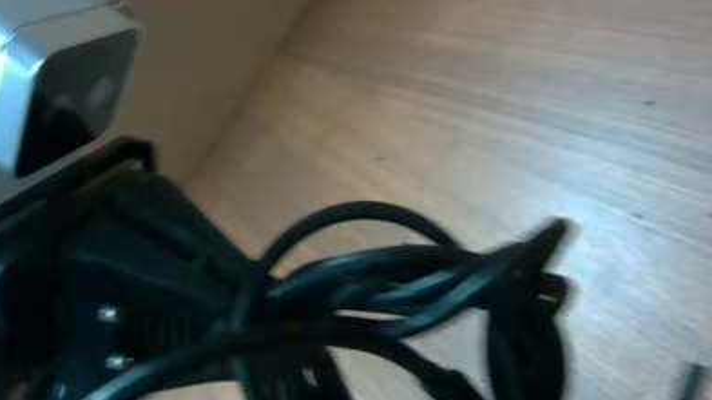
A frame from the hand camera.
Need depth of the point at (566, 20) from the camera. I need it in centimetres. 52.6
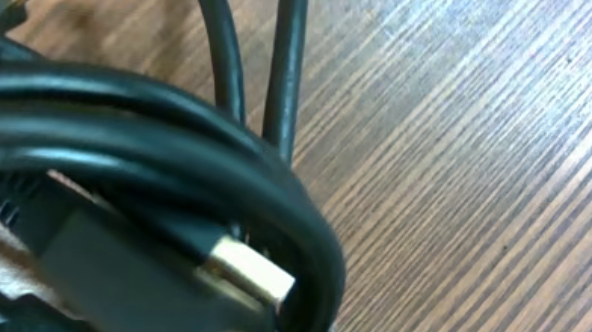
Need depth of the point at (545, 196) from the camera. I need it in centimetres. 16.3
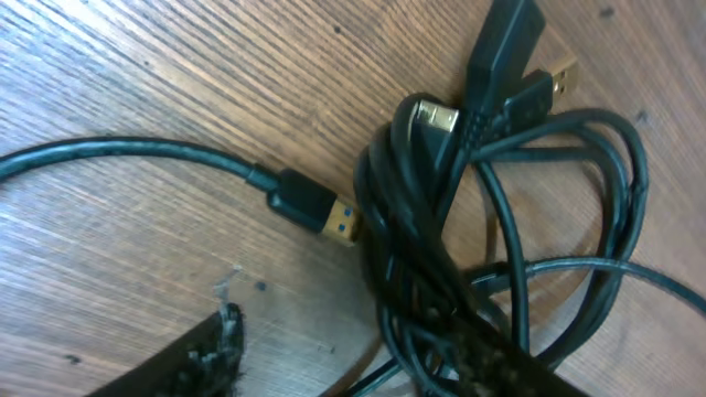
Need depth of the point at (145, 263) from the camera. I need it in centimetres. 11.3
